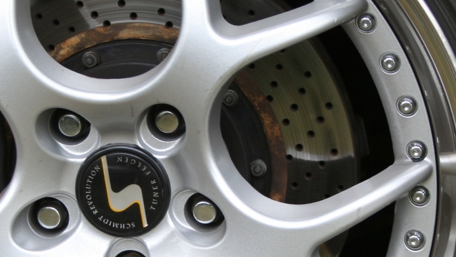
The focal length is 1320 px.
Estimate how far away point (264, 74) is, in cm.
101.3
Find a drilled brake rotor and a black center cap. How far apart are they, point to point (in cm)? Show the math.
Drilled brake rotor: at (274, 100), depth ≈ 101.4 cm
Black center cap: at (123, 190), depth ≈ 94.3 cm
Difference in the image plane ≈ 13.4 cm
Depth difference = 101.4 - 94.3 = 7.1 cm
Straight-line distance = sqrt(difference in the image plane^2 + depth difference^2) = sqrt(13.4^2 + 7.1^2) = 15.2 cm
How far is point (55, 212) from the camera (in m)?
0.96
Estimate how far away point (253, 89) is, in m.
1.01
